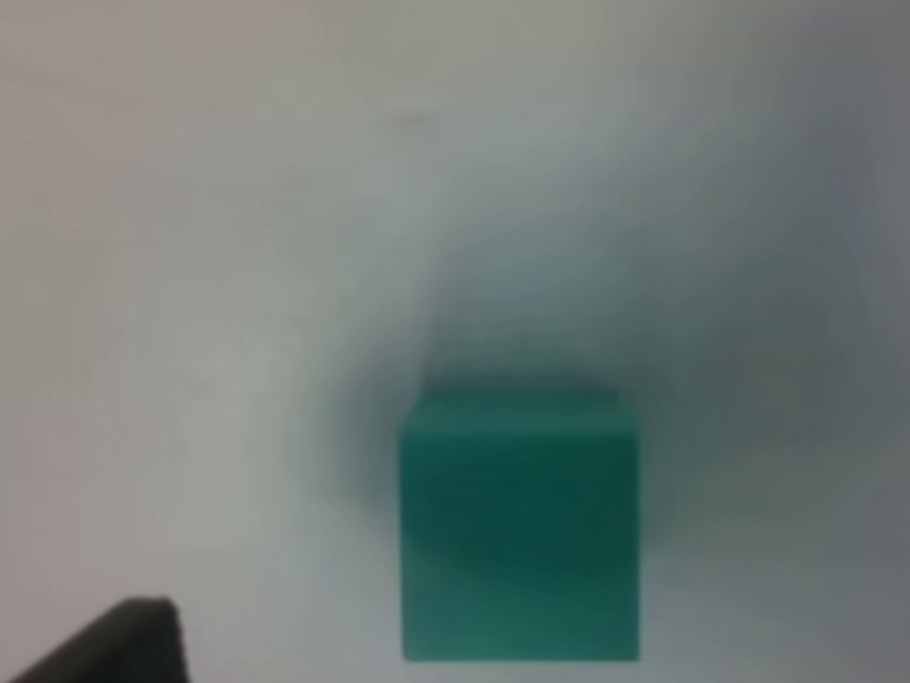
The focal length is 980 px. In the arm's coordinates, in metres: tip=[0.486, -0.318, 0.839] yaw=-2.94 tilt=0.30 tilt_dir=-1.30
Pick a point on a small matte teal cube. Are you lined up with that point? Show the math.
Small matte teal cube: at (519, 533)
Going straight down, the gripper lands at: (532, 563)
Offset right in the picture ≈ -0.002 m
Offset up in the picture ≈ 0.005 m
Picture right, in the arm's axes = (cos(yaw), sin(yaw)) = (cos(-2.94), sin(-2.94)) = (-0.980, -0.200)
Picture up, in the arm's axes = (-sin(yaw), cos(yaw)) = (0.200, -0.980)
Move = offset right · picture right + offset up · picture up = -0.002 · (-0.980, -0.200) + 0.005 · (0.200, -0.980) = (0.003, -0.004) m
Target = tip + move = (0.486, -0.318) + (0.003, -0.004) = (0.489, -0.322) m
Length of the move = √(0.003² + (-0.004)²) = 0.005 m
Lined up (within 0.02 m)? 0.005 < 0.02, so yes
